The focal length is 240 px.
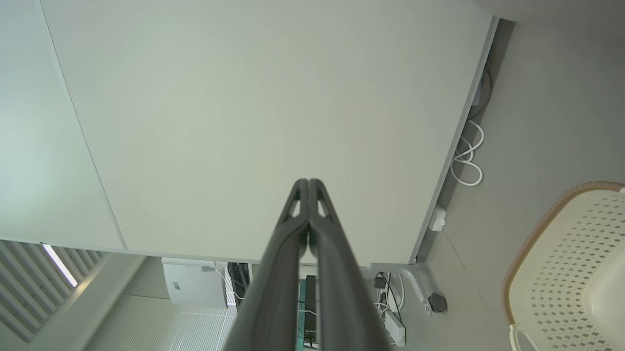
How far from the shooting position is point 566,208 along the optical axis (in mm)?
322

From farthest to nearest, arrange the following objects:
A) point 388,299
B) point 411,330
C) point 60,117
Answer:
point 388,299 > point 411,330 > point 60,117

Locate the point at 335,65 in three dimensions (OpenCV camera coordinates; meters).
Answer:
(0.064, -0.286, 0.627)

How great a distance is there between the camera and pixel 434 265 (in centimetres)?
93.4

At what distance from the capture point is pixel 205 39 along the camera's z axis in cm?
59.7

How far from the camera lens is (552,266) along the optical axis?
38.0 cm

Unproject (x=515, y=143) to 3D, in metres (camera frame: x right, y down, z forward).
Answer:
(0.516, -0.076, 0.585)

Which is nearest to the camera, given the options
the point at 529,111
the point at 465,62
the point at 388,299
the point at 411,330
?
the point at 529,111

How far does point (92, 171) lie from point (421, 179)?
1.109m

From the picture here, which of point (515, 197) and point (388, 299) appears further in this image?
point (388, 299)

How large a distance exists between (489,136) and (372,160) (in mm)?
339

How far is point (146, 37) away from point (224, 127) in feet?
0.958

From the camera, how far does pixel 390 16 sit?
1.881 ft

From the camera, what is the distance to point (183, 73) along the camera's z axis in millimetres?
637

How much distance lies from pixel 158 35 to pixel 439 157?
0.864 metres

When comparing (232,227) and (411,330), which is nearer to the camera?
(232,227)

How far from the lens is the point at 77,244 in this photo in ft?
3.098

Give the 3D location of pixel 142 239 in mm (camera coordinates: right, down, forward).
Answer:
(-669, 264, 933)

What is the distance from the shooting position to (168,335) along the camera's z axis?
7.513 feet

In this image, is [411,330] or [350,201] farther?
[411,330]

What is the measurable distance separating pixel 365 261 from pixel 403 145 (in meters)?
0.518

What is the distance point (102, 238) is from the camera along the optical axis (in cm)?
93.9

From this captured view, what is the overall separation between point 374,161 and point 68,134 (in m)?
0.970
